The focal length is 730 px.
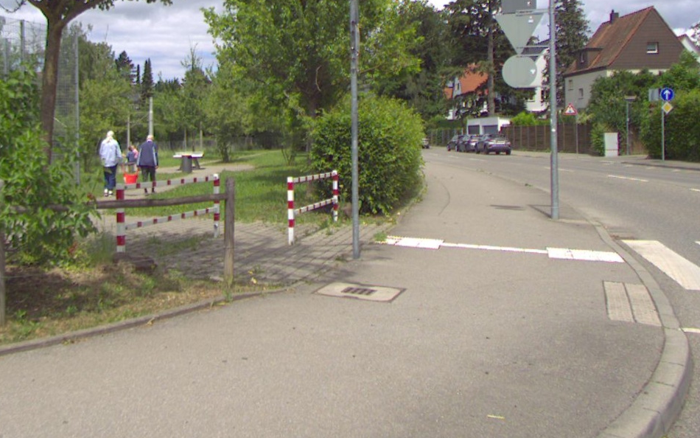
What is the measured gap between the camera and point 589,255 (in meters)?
10.2

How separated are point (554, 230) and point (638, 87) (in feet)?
128

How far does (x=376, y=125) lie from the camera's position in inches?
530

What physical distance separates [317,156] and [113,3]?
5985 millimetres

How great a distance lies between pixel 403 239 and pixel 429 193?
7314 mm

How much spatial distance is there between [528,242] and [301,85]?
6029 mm

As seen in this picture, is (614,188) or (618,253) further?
(614,188)

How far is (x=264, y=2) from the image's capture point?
47.8 ft

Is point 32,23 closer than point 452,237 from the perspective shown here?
No

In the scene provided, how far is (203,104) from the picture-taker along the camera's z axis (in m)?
48.5

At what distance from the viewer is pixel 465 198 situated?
55.9 feet

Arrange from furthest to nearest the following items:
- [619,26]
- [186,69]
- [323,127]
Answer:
[619,26] → [186,69] → [323,127]

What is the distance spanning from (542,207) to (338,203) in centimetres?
464

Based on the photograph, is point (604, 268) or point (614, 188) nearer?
point (604, 268)

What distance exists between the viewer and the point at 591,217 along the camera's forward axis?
45.9 ft

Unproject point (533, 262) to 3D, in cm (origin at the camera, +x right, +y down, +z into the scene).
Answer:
(215, 48, 951)

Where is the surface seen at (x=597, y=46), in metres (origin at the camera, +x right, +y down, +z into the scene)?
(21.95, -15.18, 69.62)

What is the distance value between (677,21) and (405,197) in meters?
58.1

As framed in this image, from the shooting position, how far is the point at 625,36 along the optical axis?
6713 centimetres

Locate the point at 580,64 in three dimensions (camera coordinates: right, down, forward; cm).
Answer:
(2141, -1425, 7309)

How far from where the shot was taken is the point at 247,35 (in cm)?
1414

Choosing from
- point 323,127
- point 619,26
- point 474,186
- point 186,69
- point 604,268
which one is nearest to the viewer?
point 604,268

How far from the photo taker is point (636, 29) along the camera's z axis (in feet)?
216
